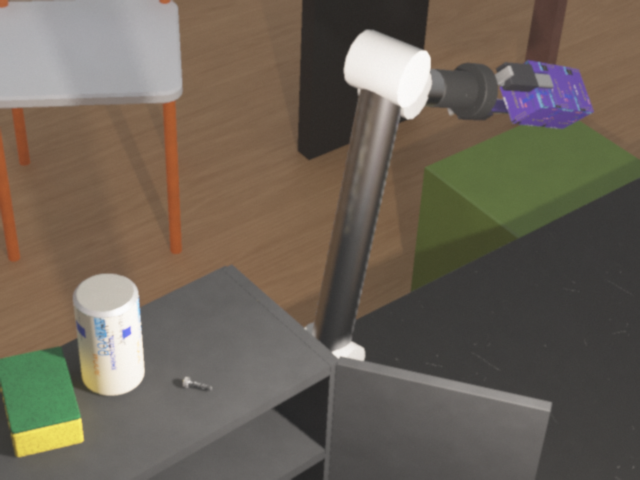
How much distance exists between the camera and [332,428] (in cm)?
144.8

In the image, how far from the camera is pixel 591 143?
2696 mm

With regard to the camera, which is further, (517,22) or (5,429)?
(517,22)

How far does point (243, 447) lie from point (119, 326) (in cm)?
27.8

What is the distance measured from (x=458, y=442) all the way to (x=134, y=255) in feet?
5.50

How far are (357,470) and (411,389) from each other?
0.17 meters

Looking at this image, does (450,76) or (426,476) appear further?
(450,76)

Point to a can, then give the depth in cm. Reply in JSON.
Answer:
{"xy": [109, 334], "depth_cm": 126.5}

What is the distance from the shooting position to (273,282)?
2.90 meters

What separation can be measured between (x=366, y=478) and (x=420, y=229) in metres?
1.27

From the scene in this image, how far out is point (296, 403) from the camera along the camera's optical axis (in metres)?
1.48

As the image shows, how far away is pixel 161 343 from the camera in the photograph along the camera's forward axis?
1.39 m

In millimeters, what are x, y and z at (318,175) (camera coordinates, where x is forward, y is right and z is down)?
(3228, -4, -167)

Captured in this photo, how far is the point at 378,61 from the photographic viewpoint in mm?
1405

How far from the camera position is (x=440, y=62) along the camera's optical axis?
367.8 cm

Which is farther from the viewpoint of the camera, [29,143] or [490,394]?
[29,143]

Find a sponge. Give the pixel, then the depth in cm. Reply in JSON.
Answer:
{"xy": [39, 401], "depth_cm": 126.3}

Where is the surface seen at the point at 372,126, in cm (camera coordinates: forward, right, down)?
(144.5, 6.1, -13.2)

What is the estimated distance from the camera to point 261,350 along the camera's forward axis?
1388 mm
